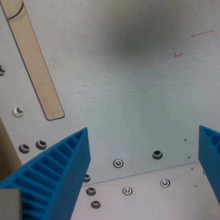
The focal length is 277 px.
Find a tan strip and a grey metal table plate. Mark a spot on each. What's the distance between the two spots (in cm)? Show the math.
Tan strip: pixel (34, 64), depth ≈ 47.4 cm
Grey metal table plate: pixel (139, 91), depth ≈ 49.8 cm
Difference in the image plane ≈ 18.4 cm
Depth difference = 49.8 − 47.4 = 2.4 cm
Straight-line distance = √(difference in the image plane² + depth difference²) = √(18.4² + 2.4²) = 18.6 cm
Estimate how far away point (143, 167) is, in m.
0.58
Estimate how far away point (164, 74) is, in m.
0.48
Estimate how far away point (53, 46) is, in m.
0.46
